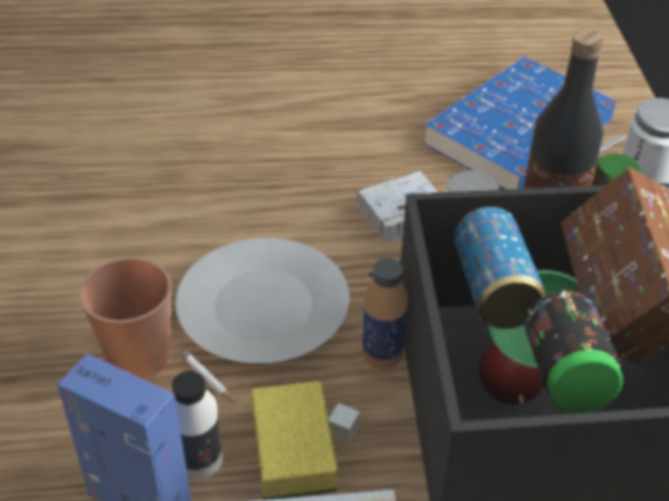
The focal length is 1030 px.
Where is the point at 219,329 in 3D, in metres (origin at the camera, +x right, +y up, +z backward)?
(-0.127, -0.087, -1.137)

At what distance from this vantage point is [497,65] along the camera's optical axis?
1.53m

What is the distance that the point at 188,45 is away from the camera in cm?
155.4

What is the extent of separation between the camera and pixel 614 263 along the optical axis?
3.189ft

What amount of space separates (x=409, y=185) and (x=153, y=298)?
1.200 ft

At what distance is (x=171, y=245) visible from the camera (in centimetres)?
124.3

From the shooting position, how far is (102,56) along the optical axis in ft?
5.02

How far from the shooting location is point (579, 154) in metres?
1.09

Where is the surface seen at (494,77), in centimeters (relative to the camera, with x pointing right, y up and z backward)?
(22.7, 24.6, -144.9)

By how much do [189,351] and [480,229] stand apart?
1.137 feet

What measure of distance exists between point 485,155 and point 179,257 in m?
0.41

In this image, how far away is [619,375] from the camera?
0.88 meters

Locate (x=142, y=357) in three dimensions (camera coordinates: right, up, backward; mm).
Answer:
(-197, -110, -1064)

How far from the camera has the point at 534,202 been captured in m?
1.06

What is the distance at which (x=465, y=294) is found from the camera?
1155 mm
